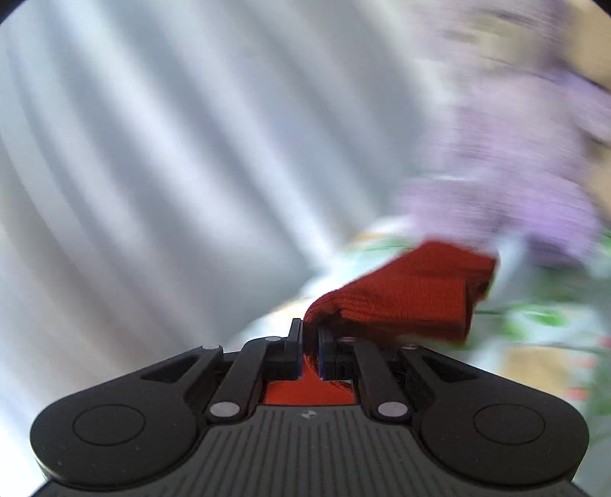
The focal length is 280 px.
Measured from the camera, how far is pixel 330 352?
9.7 centimetres

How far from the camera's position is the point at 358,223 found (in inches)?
18.79

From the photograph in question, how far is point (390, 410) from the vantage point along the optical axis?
5.6cm

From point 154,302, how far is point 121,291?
0.213 feet

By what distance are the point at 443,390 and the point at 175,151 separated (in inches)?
16.66

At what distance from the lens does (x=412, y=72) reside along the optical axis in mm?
383

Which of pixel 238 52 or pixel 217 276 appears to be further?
pixel 217 276

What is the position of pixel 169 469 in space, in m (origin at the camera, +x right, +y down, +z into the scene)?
(-0.025, 0.037, 0.036)

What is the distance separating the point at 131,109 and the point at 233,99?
0.514 ft

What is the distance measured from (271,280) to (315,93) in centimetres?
31.1

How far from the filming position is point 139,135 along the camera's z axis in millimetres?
333

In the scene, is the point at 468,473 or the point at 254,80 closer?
the point at 468,473

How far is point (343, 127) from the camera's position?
0.399 meters

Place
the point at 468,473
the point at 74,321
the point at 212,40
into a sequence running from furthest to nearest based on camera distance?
the point at 74,321
the point at 212,40
the point at 468,473

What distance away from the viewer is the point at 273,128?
0.380m

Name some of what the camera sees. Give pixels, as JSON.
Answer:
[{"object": "cloth", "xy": [412, 294]}]

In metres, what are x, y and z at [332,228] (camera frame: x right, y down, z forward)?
(0.035, -0.054, 0.474)

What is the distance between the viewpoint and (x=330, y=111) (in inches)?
15.15
